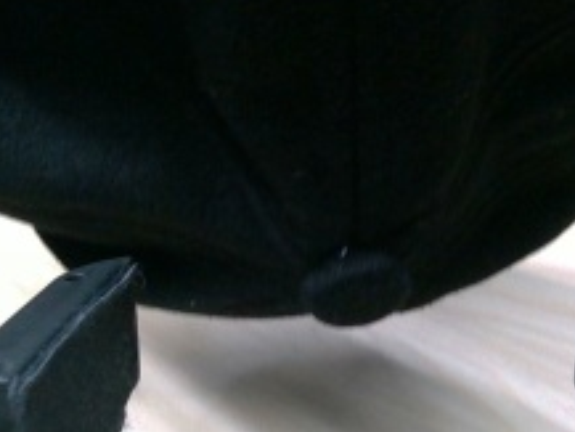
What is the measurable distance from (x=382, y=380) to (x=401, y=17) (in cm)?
20.8

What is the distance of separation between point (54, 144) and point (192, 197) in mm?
27

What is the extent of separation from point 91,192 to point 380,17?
0.206 ft

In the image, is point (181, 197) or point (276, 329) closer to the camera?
point (181, 197)

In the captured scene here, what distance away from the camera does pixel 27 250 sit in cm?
42.7

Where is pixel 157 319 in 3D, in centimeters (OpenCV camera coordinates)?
(-7.5, 6.0, 33.1)

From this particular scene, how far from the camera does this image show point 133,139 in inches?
4.29

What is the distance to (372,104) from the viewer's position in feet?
0.31

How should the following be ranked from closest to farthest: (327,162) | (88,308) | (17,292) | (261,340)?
(88,308)
(327,162)
(261,340)
(17,292)

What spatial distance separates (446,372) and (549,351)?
1.93 inches

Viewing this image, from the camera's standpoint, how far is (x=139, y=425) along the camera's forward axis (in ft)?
0.87

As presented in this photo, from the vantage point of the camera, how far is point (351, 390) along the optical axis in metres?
0.26

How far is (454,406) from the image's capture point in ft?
0.80

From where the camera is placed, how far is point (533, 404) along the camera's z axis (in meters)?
0.24

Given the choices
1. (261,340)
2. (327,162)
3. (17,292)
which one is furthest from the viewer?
(17,292)

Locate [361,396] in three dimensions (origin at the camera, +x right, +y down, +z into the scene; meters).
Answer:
(0.034, 0.082, 0.257)

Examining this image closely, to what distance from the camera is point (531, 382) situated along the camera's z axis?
0.25 meters

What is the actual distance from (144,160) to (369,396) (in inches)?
7.27

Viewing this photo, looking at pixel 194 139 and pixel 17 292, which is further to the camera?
pixel 17 292

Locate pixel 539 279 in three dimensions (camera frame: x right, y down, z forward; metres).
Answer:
(0.135, 0.034, 0.303)

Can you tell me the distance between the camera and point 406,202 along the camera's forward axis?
0.11 m

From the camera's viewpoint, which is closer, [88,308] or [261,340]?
[88,308]

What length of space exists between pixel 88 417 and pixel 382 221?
0.205 ft
